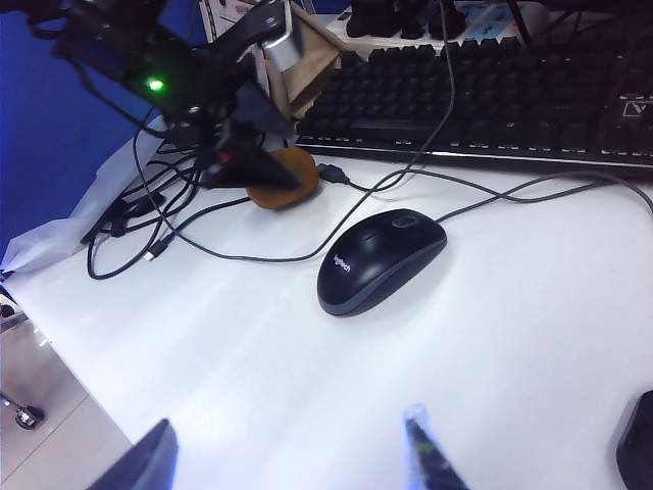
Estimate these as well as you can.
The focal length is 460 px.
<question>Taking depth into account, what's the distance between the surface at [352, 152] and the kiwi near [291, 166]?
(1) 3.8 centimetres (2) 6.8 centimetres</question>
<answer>2</answer>
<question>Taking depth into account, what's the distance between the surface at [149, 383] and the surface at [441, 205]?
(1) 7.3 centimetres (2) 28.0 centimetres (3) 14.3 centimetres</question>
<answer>2</answer>
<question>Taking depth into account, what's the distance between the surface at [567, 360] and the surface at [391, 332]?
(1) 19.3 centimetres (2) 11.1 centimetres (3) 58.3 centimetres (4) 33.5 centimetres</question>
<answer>2</answer>
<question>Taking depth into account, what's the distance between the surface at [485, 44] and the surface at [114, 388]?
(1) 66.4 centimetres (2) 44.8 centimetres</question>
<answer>2</answer>
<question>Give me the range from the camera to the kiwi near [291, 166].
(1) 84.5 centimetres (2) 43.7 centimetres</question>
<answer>2</answer>
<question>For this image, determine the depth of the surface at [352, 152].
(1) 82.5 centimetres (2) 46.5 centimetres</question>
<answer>2</answer>
